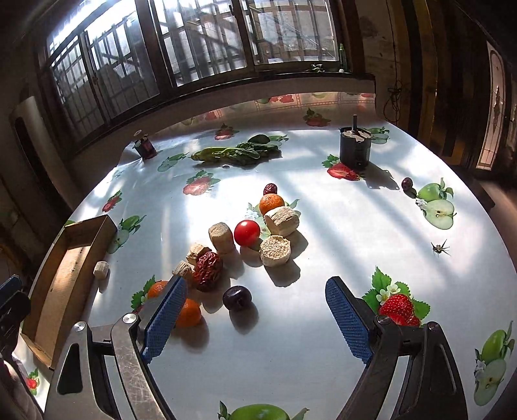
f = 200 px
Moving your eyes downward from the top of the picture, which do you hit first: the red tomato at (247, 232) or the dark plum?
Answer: the red tomato
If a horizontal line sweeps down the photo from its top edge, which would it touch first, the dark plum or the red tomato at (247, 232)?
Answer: the red tomato
